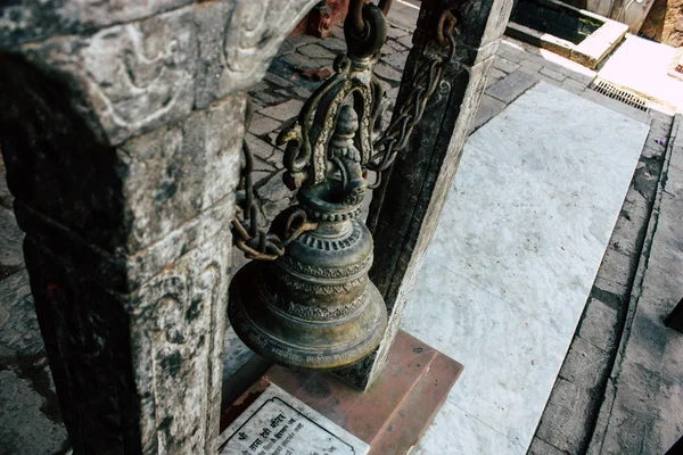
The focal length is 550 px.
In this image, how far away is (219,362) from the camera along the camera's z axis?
1.18 m

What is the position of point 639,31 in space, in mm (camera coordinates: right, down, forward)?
(5933, -3914, 11008)

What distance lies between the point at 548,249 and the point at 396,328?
84.9 inches

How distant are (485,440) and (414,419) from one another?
544 mm

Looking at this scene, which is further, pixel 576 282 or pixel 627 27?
pixel 627 27

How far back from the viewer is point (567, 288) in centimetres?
389

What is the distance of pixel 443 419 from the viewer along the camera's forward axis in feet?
9.27

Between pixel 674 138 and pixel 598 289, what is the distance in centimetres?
344

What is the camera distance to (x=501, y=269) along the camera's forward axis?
393cm

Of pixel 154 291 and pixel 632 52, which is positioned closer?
pixel 154 291

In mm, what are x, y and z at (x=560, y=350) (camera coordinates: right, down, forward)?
(1357, 765, 3420)

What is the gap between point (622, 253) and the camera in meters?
4.67

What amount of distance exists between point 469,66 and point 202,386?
116 centimetres

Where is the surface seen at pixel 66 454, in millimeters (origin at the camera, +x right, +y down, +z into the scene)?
(-1149, 949, 2309)

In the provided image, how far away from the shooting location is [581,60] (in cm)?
806

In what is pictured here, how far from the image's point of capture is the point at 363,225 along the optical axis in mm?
1390

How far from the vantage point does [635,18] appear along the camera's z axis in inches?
414

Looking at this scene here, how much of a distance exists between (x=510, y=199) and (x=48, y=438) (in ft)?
12.1

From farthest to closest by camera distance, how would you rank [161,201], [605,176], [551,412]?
[605,176] > [551,412] > [161,201]

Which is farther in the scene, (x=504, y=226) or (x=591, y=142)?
(x=591, y=142)

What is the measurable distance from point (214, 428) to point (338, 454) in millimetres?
907

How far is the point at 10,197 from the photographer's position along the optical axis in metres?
3.45

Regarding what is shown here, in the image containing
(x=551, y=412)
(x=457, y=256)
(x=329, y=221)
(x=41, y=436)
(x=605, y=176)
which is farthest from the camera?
(x=605, y=176)
